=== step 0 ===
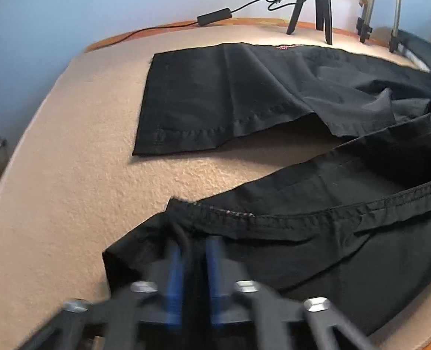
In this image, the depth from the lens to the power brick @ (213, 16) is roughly 37.8 centimetres.
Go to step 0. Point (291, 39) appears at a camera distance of 33.7 centimetres.
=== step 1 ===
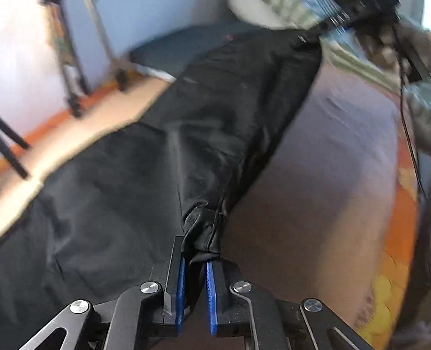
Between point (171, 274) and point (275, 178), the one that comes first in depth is point (171, 274).
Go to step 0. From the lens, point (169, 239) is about 12.6 centimetres away.
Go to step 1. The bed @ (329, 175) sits 25.1 centimetres from the camera.
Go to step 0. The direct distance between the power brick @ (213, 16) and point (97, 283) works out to 47.0 centimetres.
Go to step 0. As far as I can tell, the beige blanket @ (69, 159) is 18.8 centimetres from the camera.
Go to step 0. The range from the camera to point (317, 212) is 13.9 centimetres.
